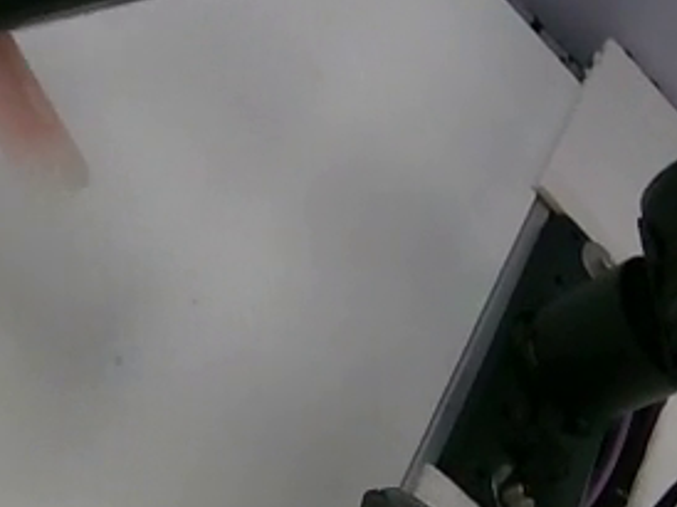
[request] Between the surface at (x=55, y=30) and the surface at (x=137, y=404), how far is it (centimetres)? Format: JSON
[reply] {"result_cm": 15.7}
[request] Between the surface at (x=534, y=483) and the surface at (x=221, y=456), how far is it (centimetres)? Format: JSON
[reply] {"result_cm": 16.3}
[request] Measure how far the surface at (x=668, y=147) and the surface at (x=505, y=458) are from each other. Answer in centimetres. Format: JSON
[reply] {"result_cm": 32.4}
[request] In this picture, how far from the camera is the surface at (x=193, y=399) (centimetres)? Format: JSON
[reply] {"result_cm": 34.3}
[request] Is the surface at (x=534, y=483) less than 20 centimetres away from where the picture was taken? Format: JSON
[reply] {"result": false}
